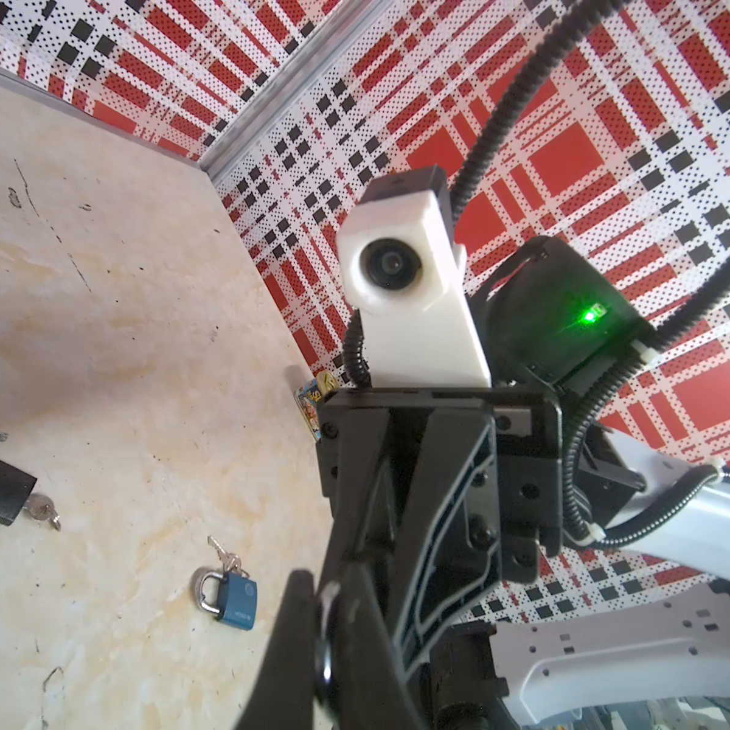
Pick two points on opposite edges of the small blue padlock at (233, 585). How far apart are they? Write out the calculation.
Real size ≈ 5.7 cm
Edges: (197, 573), (256, 593)
Size in pixels = √((256 − 197)² + (593 − 573)²) = 62 px
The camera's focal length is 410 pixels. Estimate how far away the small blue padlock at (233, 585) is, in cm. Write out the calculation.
Distance from the camera = focal length × real size ÷ size in pixels = 410 × 5.7 ÷ 62 = 37.7 cm
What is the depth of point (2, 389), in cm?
29.9
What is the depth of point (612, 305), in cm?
19.2
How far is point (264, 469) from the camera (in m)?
0.490
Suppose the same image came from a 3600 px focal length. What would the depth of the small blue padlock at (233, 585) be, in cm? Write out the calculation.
Distance from the camera = focal length × real size ÷ size in pixels = 3600 × 5.7 ÷ 62 = 331.0 cm
